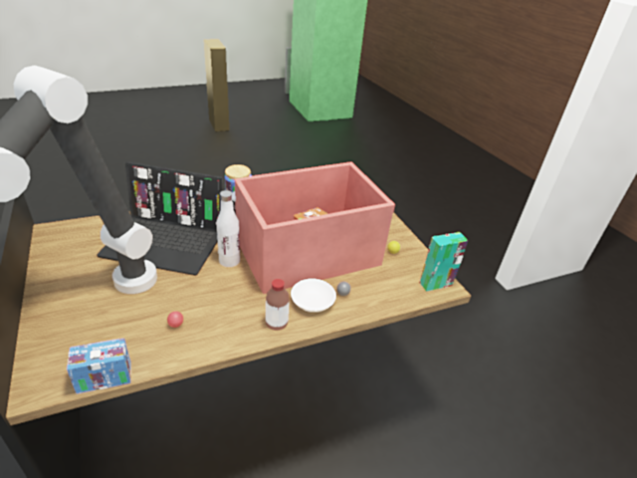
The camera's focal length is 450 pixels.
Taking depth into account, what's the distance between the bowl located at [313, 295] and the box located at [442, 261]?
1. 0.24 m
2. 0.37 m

2

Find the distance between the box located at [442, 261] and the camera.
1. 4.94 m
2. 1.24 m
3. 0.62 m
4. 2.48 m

2

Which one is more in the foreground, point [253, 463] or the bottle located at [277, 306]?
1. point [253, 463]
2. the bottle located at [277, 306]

2

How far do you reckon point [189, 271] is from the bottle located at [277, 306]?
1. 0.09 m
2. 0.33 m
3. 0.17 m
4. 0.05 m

2

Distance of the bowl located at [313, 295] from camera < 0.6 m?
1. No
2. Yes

1

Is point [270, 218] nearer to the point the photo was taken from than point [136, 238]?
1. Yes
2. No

2

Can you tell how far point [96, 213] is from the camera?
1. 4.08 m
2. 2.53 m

2

